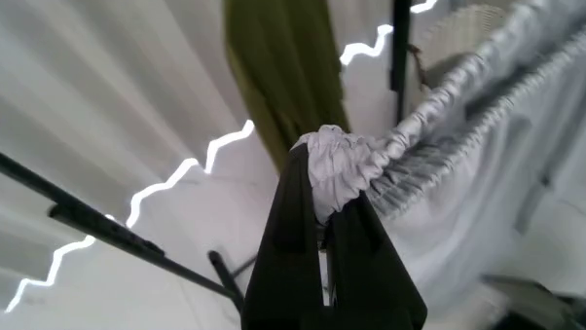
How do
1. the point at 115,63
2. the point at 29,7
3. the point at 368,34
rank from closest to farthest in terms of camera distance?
the point at 29,7, the point at 115,63, the point at 368,34

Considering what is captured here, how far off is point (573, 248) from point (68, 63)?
1563 millimetres

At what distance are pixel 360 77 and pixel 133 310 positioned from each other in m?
1.346

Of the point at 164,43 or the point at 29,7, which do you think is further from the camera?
the point at 164,43

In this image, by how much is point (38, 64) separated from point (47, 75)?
0.117 ft

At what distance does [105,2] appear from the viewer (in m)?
0.861

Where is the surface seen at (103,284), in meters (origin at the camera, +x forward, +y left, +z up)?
(1.193, 0.731, -0.463)

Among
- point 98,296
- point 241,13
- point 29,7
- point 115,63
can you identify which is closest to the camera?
point 241,13

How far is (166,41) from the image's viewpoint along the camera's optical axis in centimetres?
102.8

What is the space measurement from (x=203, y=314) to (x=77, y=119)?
0.772 metres

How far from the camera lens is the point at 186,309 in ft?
3.536

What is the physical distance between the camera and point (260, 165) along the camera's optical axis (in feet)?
4.412

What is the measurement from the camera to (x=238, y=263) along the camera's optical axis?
112.9 centimetres

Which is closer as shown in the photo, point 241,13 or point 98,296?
point 241,13

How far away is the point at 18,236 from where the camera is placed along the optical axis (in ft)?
3.692

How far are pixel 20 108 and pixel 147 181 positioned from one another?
0.530m

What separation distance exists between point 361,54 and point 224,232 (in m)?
1.079

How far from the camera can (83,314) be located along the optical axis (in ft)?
3.755

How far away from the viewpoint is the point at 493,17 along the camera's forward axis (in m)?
0.922

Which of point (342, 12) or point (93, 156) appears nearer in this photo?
point (93, 156)

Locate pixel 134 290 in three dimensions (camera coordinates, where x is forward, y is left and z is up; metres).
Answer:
(1.153, 0.588, -0.468)

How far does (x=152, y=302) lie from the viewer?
3.664 feet

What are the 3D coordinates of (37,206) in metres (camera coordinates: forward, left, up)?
(1.095, 0.912, -0.150)
